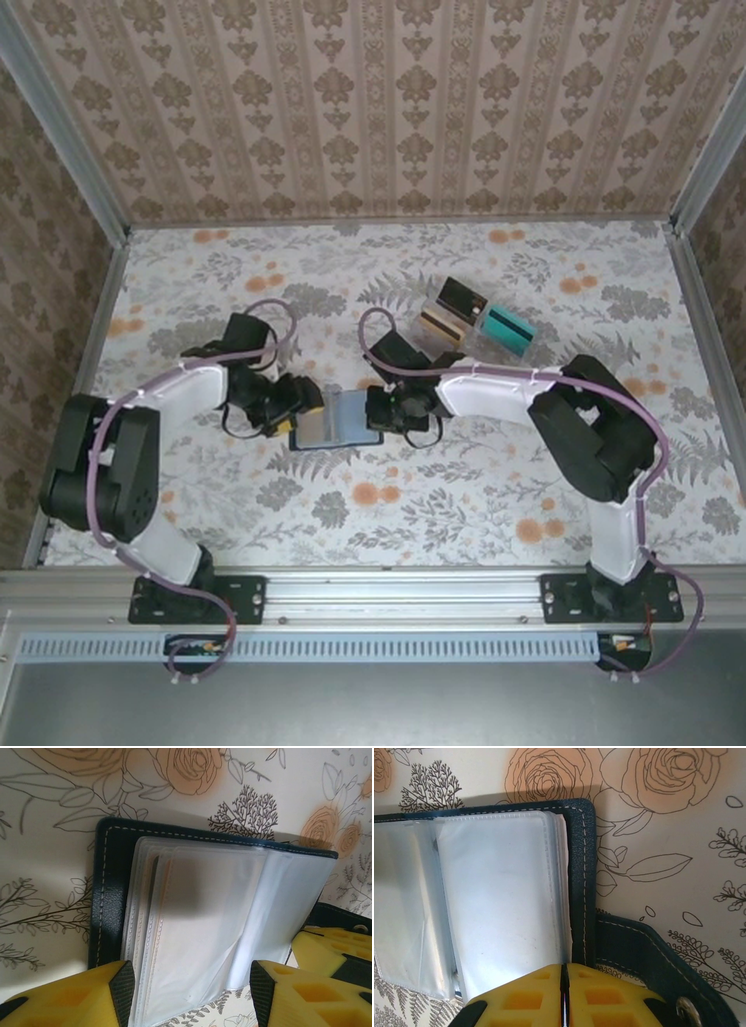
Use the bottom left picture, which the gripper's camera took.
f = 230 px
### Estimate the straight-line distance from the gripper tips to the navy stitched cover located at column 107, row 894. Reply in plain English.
The navy stitched cover located at column 107, row 894 sits 4.6 centimetres from the gripper's fingertips.

